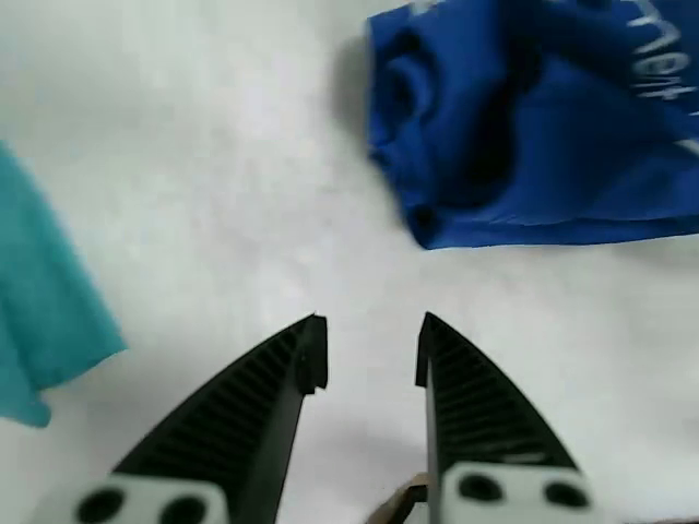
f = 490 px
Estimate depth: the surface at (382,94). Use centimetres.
19.2 cm
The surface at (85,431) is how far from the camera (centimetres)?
26.4 cm
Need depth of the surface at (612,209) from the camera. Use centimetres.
19.2 cm
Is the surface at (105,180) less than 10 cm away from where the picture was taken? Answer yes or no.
No
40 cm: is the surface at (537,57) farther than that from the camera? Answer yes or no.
No
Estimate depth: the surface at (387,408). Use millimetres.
254 mm
